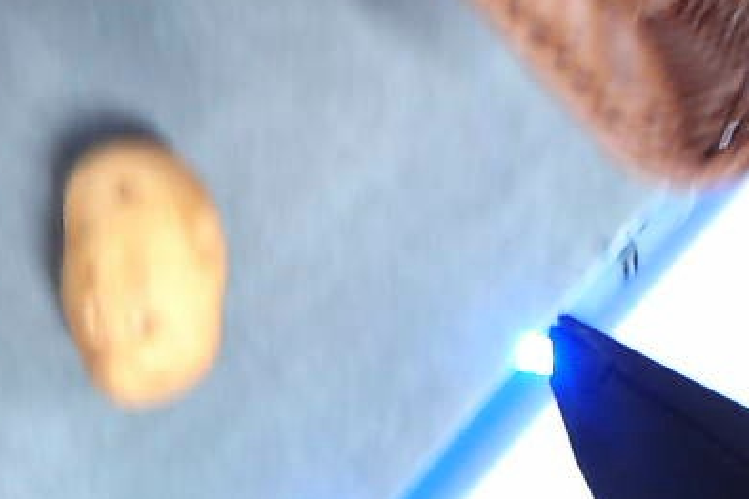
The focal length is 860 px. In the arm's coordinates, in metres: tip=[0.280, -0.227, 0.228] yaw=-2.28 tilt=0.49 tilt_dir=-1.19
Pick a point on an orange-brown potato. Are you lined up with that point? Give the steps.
Orange-brown potato: at (141, 267)
Going straight down, the gripper lands at: (144, 291)
Gap right in the picture ≈ -0.002 m
Gap up in the picture ≈ 0.008 m
Picture right, in the arm's axes = (cos(yaw), sin(yaw)) = (cos(-2.28), sin(-2.28)) = (-0.651, -0.759)
Picture up, in the arm's axes = (-sin(yaw), cos(yaw)) = (0.759, -0.651)
Move = gap right * picture right + gap up * picture up = -0.002 * (-0.651, -0.759) + 0.008 * (0.759, -0.651) = (0.007, -0.004) m
Target = tip + move = (0.280, -0.227) + (0.007, -0.004) = (0.287, -0.231) m
Length of the move = sqrt(0.007^2 + (-0.004)^2) = 0.008 m
Lined up (within 0.02 m)? 0.008 < 0.02, so yes
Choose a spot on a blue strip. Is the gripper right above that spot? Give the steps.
Blue strip: at (473, 477)
Going straight down, the gripper lands at: (144, 291)
Gap right in the picture ≈ 0.152 m
Gap up in the picture ≈ -0.088 m
Picture right, in the arm's axes = (cos(yaw), sin(yaw)) = (cos(-2.28), sin(-2.28)) = (-0.651, -0.759)
Picture up, in the arm's axes = (-sin(yaw), cos(yaw)) = (0.759, -0.651)
Move = gap right * picture right + gap up * picture up = 0.152 * (-0.651, -0.759) + (-0.088) * (0.759, -0.651) = (-0.166, -0.058) m
Target = tip + move = (0.280, -0.227) + (-0.166, -0.058) = (0.114, -0.285) m
Length of the move = sqrt((-0.166)^2 + (-0.058)^2) = 0.176 m
Lined up (within 0.02 m)? 0.176 >= 0.02, so no
